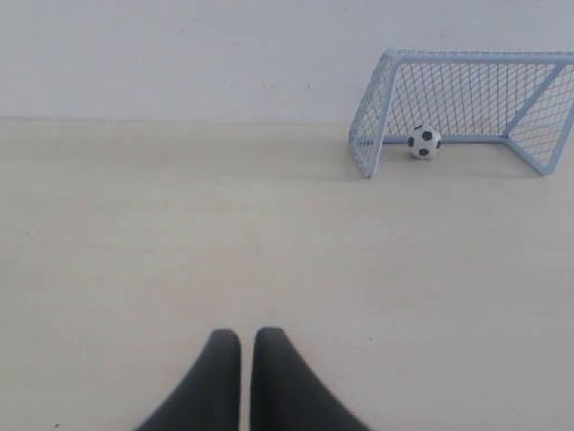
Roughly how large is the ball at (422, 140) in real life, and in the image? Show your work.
Physical size ≈ 3.3 cm
Edge pixels: (413, 131), (435, 153)
Apparent size = √((435 - 413)² + (153 - 131)²) = 31 px
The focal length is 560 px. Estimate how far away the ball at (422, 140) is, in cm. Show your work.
Distance = focal length · physical size / apparent size = 560 · 3.3 / 31 = 59.6 cm
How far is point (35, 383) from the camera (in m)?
0.347
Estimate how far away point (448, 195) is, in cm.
55.8
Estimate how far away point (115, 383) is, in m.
0.348
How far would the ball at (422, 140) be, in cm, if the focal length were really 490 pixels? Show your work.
Distance = focal length · physical size / apparent size = 490 · 3.3 / 31 = 52.2 cm
